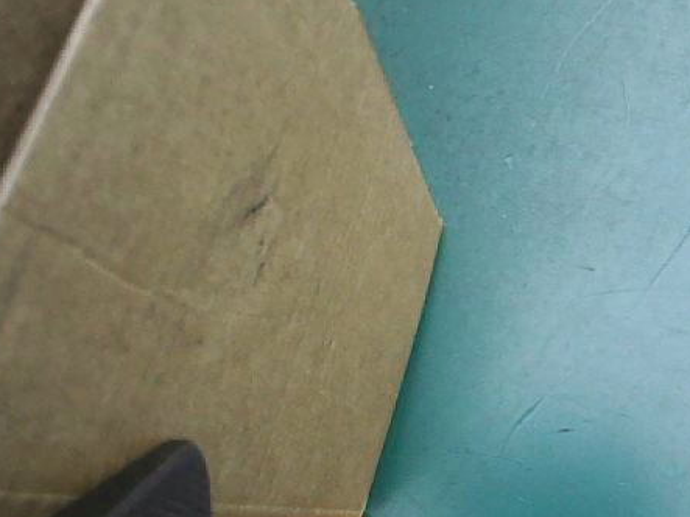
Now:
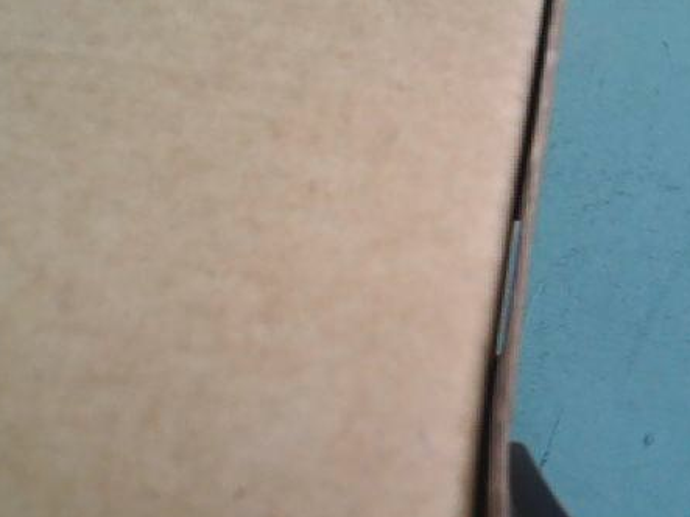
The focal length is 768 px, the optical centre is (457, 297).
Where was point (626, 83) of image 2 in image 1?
out of view
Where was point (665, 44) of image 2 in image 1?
out of view
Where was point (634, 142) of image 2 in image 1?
out of view
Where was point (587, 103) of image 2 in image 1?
out of view
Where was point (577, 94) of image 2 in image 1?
out of view
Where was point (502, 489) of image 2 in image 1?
on the gripper
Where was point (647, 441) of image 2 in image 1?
out of view
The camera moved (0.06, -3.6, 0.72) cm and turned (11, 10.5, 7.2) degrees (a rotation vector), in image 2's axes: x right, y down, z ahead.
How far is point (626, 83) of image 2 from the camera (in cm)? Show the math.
In image 1: out of view, so can't triangulate
Depth ≈ 33.0 cm
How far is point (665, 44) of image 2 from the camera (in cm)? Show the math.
In image 1: out of view, so can't triangulate
Depth ≈ 33.8 cm
